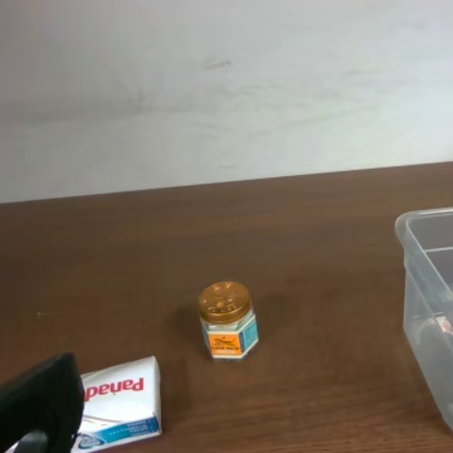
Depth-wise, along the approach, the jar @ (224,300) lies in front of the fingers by 17 cm.
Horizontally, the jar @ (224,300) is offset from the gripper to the left.
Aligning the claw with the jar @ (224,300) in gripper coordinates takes 4 cm left and 11 cm down.
